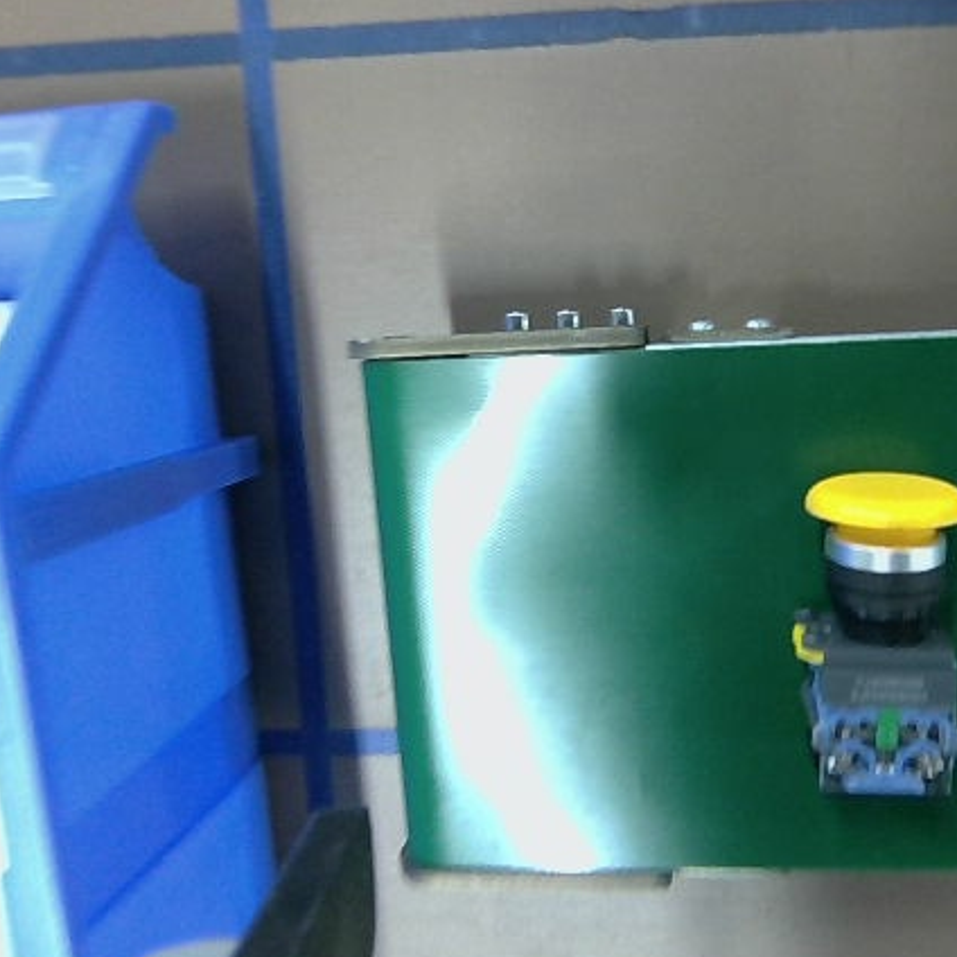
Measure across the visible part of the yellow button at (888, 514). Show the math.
Real size: about 2.0 cm
Edges: (888, 472), (888, 545)
Size in pixels = 545 - 472 = 73 px
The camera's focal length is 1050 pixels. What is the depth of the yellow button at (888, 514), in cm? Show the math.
Depth = focal length * real size / size in pixels = 1050 * 2.0 / 73 = 28.8 cm
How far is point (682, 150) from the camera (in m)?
0.332
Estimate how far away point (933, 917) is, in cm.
36.6
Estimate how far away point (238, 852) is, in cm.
35.4
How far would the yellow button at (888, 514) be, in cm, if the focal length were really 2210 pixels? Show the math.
Depth = focal length * real size / size in pixels = 2210 * 2.0 / 73 = 60.5 cm
